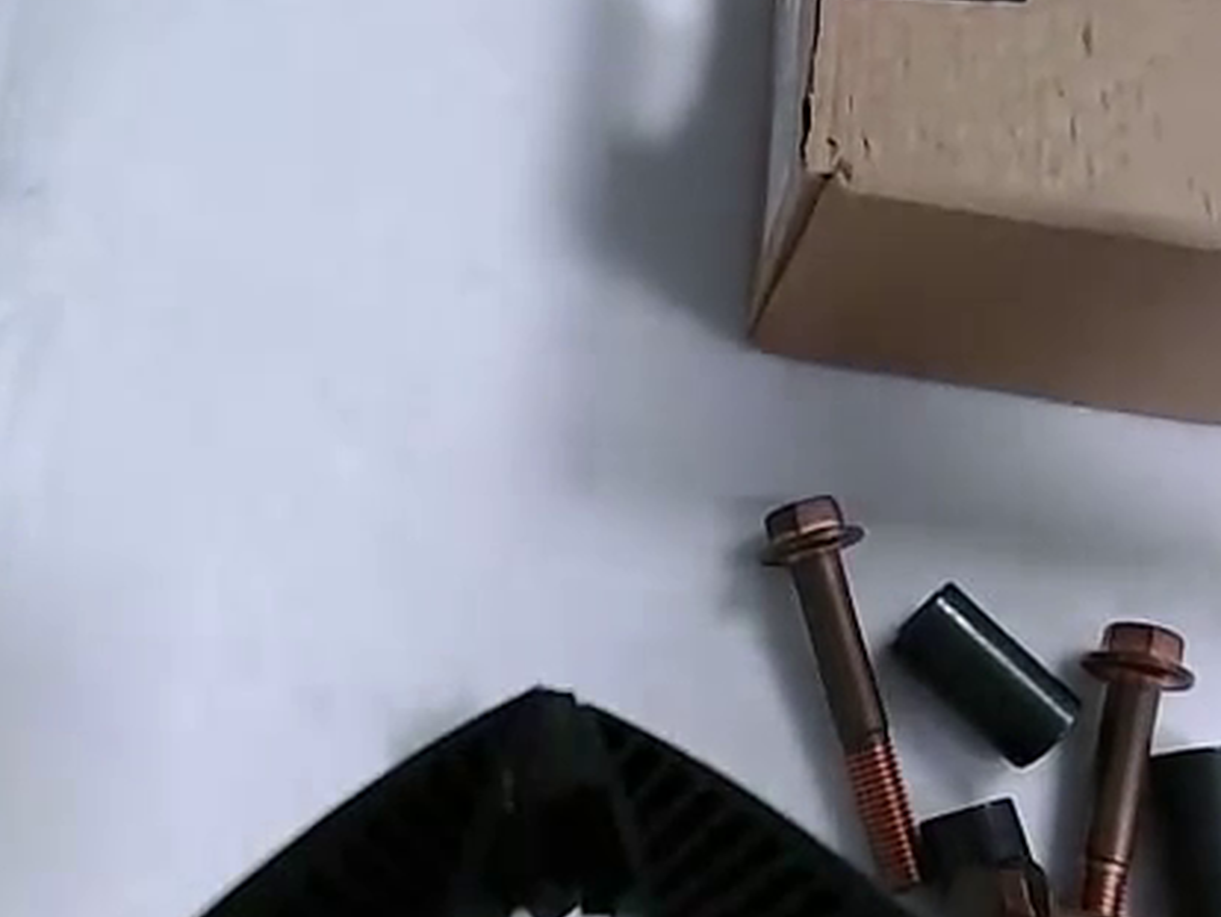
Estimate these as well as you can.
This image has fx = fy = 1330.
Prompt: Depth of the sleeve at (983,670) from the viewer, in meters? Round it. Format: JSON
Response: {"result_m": 0.25}

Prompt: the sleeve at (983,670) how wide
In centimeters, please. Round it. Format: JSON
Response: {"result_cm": 2}

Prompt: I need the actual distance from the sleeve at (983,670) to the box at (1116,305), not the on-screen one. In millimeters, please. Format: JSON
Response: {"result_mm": 70}

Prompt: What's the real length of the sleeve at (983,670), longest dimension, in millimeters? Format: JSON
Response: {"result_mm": 35}

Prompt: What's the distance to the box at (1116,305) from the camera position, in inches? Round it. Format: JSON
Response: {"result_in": 9}

